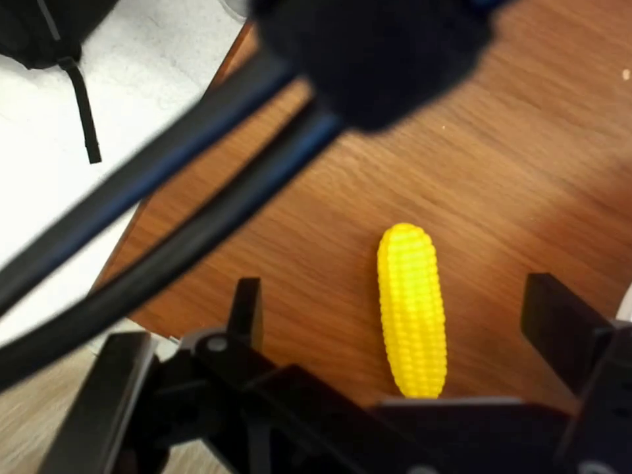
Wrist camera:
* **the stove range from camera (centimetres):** No stove visible.
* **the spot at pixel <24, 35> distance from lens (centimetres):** 88
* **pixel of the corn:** <413, 309>
